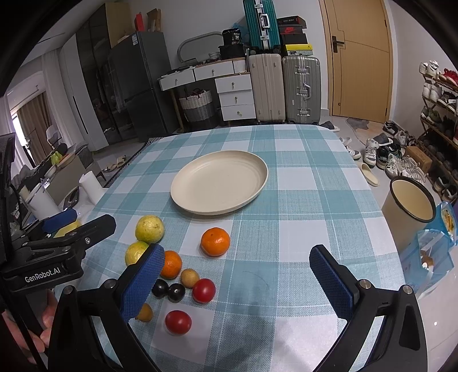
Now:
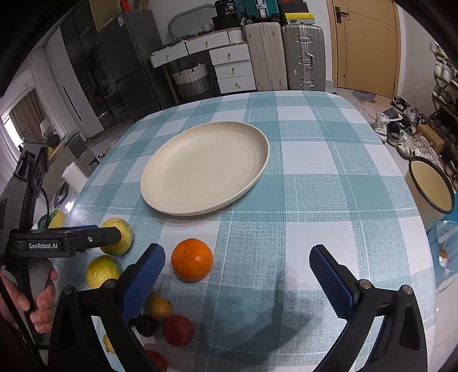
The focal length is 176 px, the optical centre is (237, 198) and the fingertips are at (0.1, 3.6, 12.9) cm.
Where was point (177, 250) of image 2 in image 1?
[206, 234]
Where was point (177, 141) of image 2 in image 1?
[196, 163]
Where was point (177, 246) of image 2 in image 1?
[205, 232]
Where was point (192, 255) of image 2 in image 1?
[217, 236]
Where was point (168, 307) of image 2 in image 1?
[196, 275]
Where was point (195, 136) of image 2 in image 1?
[211, 161]
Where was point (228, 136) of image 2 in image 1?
[237, 162]
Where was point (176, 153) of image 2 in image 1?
[196, 172]
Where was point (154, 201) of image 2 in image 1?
[183, 204]
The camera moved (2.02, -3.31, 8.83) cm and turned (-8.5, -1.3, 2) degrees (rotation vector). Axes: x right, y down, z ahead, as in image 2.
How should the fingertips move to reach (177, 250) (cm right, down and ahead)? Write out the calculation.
Same point in image 1: (206, 234)
Lens distortion: small
Without the rotation = (206, 234) rotated by (8.5, 1.3, -2) degrees = (211, 208)
Parallax in y = 208 - 250 = -42 px
Pixels from centre = 208 - 198 = 10 px
Depth = (focal length × move down - pixels from centre × move ahead) / parallax = (176 × (-3.31) - 10 × 8.83) / (-42) = (-582.56 - 88.3) / (-42) = -670.86 / (-42) = 16.0 cm
Right of the camera ≈ -5.9 cm
Down from the camera ≈ 5.1 cm
Offset = (right, down, depth) - fingertips = (-5.9, 5.1, 16.0) - (0.1, 3.6, 12.9) = (-6.0, 1.5, 3.1) cm
If I closed now, would that point be between the fingertips? no
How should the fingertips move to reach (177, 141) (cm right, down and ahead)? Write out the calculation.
Same point in image 1: (196, 163)
Lens distortion: too large to triangulate
Estimated depth ≈ 29.6 cm
Right of the camera ≈ -10.9 cm
Down from the camera ≈ -10.4 cm
Offset = (right, down, depth) - fingertips = (-10.9, -10.4, 29.6) - (0.1, 3.6, 12.9) = (-11.0, -14.0, 16.7) cm
If I closed now, would that point be between the fingertips? no
